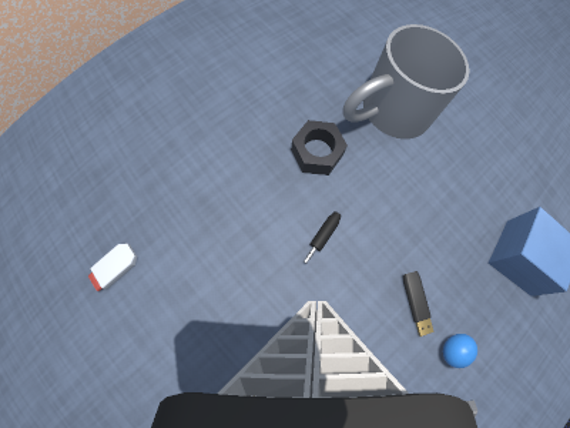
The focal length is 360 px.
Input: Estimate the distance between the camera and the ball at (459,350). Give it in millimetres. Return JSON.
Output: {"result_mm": 234}
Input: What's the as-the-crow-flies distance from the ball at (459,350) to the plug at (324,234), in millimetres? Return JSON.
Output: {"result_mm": 137}
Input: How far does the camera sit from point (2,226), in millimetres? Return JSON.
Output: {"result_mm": 277}
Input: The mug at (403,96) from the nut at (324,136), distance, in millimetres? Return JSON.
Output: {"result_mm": 75}
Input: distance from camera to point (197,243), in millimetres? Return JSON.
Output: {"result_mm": 279}
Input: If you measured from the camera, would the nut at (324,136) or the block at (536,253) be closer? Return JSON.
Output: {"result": "block"}
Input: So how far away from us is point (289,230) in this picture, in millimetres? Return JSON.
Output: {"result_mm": 283}
